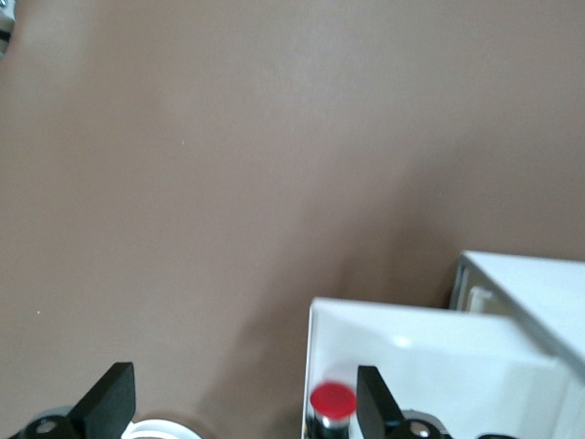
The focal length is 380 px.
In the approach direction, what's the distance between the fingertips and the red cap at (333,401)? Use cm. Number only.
11.5
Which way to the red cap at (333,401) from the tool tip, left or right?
right
